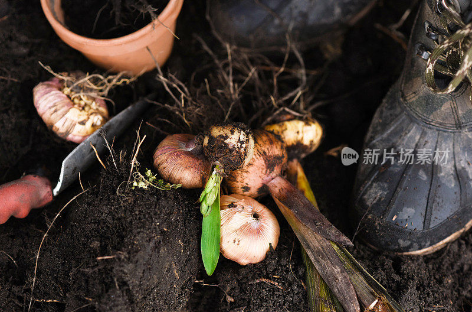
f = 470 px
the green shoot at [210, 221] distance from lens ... 0.365 m.
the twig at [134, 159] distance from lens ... 0.358 m.
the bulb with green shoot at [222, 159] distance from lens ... 0.362 m.
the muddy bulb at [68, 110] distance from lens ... 0.407 m.
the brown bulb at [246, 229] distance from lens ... 0.372 m.
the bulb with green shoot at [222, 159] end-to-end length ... 0.119 m.
